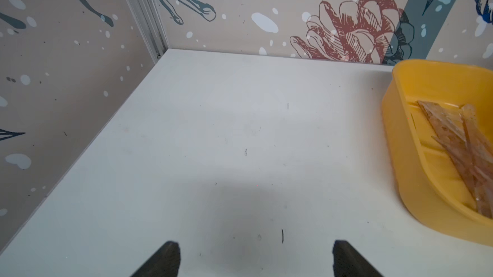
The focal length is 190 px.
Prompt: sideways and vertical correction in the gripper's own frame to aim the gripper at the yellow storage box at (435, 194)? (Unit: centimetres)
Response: Right by 17.1 centimetres, down by 3.6 centimetres.

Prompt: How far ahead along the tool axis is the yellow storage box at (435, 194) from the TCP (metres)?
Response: 0.077 metres.

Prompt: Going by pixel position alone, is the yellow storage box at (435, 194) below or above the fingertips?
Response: Above.

